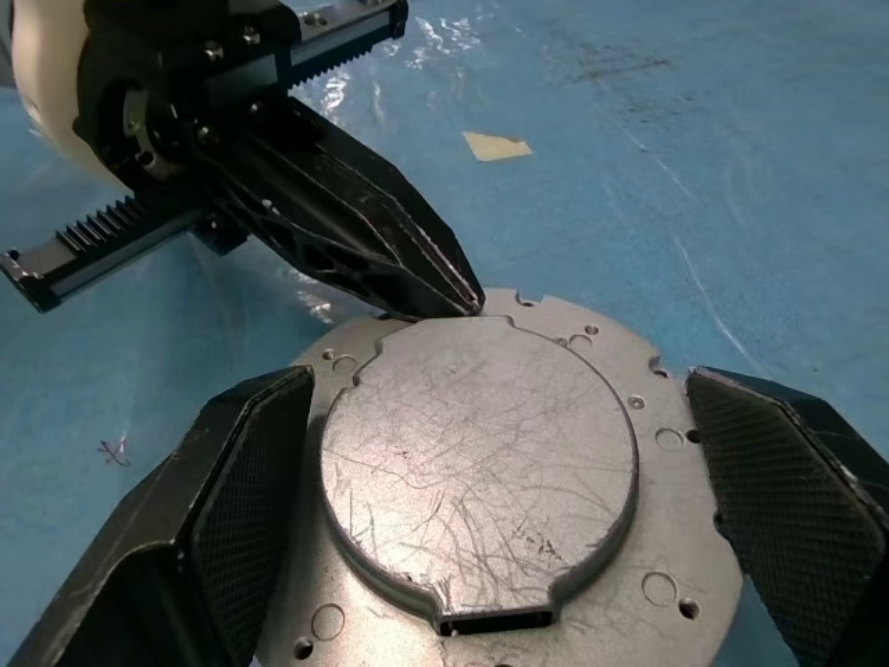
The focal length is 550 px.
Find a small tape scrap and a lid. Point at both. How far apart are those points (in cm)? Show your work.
Small tape scrap: pixel (496, 146), depth ≈ 24.0 cm
Lid: pixel (479, 460), depth ≈ 8.6 cm
Gap in the image plane ≈ 10.3 cm
Depth gap = 24.0 − 8.6 = 15.4 cm
Distance = √(gap in the image plane² + depth gap²) = √(10.3² + 15.4²) = 18.5 cm
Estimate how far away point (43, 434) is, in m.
0.160
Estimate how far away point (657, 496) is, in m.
0.086
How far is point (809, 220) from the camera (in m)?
0.194
